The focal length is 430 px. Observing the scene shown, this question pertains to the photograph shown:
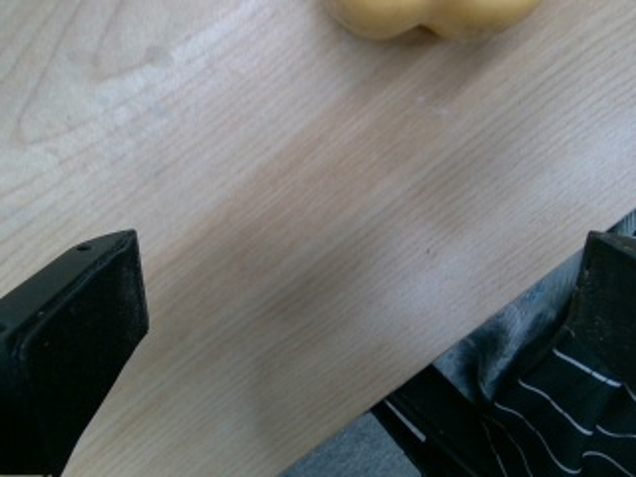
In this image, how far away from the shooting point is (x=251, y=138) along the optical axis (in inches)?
4.78

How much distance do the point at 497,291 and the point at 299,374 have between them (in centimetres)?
6.8

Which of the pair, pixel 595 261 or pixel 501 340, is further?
pixel 501 340

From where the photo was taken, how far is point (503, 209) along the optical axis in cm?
12.9

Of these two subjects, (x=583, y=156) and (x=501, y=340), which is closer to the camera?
(x=583, y=156)

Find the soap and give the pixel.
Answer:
(432, 12)

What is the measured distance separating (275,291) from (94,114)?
0.236 ft

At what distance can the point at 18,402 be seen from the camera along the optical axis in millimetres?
57

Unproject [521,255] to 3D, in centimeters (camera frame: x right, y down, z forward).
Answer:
(6.2, 0.5, 13.2)

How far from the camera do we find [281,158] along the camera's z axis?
123 mm

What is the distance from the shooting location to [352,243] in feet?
0.424

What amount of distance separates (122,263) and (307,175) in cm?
6.0

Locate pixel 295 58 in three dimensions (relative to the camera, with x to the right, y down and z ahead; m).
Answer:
(-0.006, -0.049, 0.117)

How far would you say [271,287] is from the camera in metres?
0.132

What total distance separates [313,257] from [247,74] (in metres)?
0.055

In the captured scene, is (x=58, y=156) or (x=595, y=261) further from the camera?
(x=58, y=156)

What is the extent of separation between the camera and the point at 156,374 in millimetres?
138

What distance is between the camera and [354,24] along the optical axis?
9.9cm
